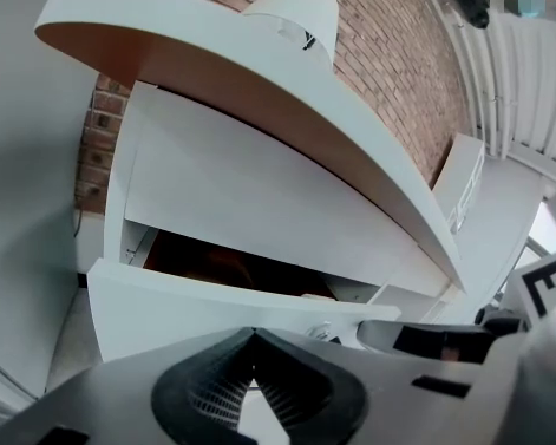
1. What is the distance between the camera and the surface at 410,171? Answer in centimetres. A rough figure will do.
The z-distance from the camera to the surface at 410,171 is 6 cm.
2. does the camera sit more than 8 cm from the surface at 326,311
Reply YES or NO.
YES.
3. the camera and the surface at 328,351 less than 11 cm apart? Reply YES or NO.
YES.
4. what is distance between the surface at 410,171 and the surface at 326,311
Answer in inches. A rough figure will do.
The surface at 410,171 and the surface at 326,311 are 4 in apart.
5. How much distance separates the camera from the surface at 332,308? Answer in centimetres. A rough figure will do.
Along the camera's viewing axis, the surface at 332,308 is 13 cm out.
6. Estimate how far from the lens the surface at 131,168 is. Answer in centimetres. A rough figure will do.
Measured from the camera, the surface at 131,168 is 8 cm away.
